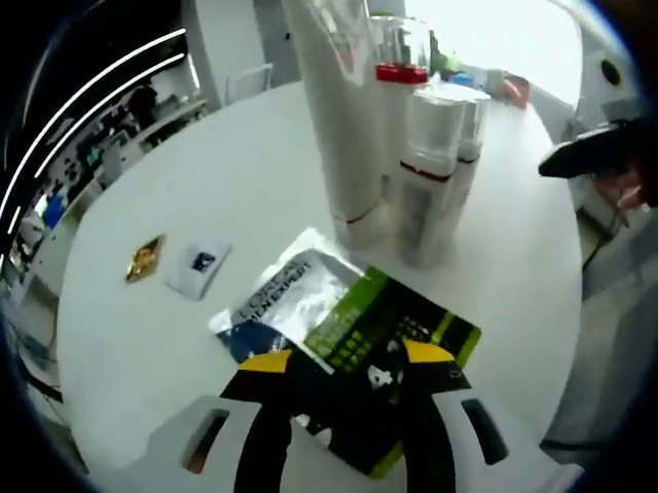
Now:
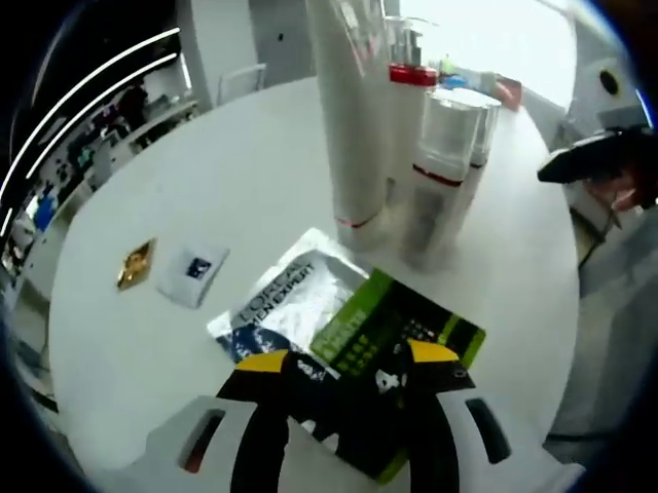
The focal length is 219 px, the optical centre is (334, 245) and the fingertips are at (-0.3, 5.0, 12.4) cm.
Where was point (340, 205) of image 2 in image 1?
[335, 203]
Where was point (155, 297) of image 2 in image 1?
[162, 290]
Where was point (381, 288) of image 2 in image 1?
[377, 285]
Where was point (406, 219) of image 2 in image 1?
[399, 215]
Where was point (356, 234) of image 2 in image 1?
[351, 231]
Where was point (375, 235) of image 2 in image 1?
[372, 232]
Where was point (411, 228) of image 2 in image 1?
[405, 225]
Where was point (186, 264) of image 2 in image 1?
[192, 258]
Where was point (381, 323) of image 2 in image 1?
[376, 320]
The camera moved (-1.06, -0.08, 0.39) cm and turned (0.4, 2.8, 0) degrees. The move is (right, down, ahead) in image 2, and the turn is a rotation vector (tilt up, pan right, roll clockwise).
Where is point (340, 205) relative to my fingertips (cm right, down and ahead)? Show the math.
Match in image 1: (335, 203)
Lens distortion: small
Without the rotation = (335, 203) rotated by (-0.4, -2.8, 0) degrees = (324, 205)
Parallax in x = 324 - 340 = -16 px
Pixels from centre = 324 - 334 = -10 px
Depth = (focal length * move right - pixels from centre * move ahead) / parallax = (219 * (-1.06) - (-10) * 0.39) / (-16) = (-232.14 - (-3.9)) / (-16) = -228.24 / (-16) = 14.3 cm
Right of the camera = (x - centre x) * depth / focal length = (340 - 334) * 14.3 / 219 = 0.4 cm
Down from the camera = (y - centre y) * depth / focal length = (205 - 245) * 14.3 / 219 = -2.6 cm
From the fingertips = (right, down, depth) - fingertips = (0.4, -2.6, 14.3) - (-0.3, 5.0, 12.4) = (0.7, -7.6, 1.9) cm
Between the fingers? no
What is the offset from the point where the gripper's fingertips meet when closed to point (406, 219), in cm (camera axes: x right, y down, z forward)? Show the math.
Match in image 1: (399, 215)
Lens distortion: small
Without the rotation = (399, 215) rotated by (-0.4, -2.8, 0) degrees = (387, 217)
Parallax in x = 387 - 406 = -19 px
Pixels from centre = 387 - 334 = 53 px
Depth = (focal length * move right - pixels from centre * move ahead) / parallax = (219 * (-1.06) - 53 * 0.39) / (-19) = (-232.14 - 20.67) / (-19) = -252.81 / (-19) = 13.3 cm
Right of the camera ≈ 4.6 cm
Down from the camera ≈ -1.7 cm
From the fingertips = (right, down, depth) - fingertips = (4.6, -1.7, 13.3) - (-0.3, 5.0, 12.4) = (4.9, -6.7, 0.9) cm
Between the fingers? no
